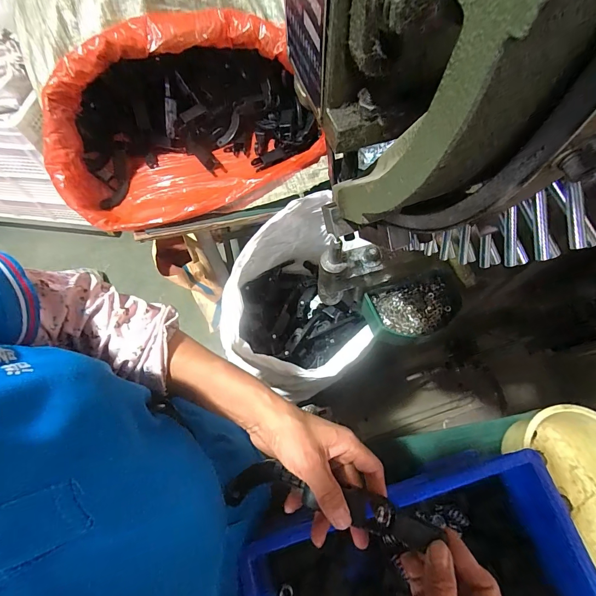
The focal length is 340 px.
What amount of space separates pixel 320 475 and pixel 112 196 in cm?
69.4

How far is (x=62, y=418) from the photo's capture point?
0.191m

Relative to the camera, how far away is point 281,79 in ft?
2.087

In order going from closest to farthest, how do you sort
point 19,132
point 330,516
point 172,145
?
point 330,516, point 172,145, point 19,132

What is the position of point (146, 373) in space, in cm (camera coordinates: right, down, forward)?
(-13.9, 6.9, 31.2)

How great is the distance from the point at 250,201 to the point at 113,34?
319 millimetres

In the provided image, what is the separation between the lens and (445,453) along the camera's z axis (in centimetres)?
50.1

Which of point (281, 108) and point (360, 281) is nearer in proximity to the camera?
point (360, 281)

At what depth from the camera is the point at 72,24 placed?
533 millimetres

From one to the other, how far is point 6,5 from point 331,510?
1.452 meters

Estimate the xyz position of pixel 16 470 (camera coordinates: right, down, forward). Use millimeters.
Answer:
(-130, 80, 157)

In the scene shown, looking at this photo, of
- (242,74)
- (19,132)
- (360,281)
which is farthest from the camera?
(19,132)

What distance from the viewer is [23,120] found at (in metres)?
0.894

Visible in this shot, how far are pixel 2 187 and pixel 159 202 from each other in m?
0.847

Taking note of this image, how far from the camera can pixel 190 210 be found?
2.129 ft

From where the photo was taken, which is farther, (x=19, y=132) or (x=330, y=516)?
(x=19, y=132)

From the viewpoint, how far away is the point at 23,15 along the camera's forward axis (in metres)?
0.524

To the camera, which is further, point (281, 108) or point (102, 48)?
point (281, 108)

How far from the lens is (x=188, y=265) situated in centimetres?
114.9

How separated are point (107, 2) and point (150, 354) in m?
0.568

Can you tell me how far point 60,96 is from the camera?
539 mm

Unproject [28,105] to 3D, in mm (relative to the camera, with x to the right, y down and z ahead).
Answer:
(-700, -499, 883)

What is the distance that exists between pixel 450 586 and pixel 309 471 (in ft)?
0.414
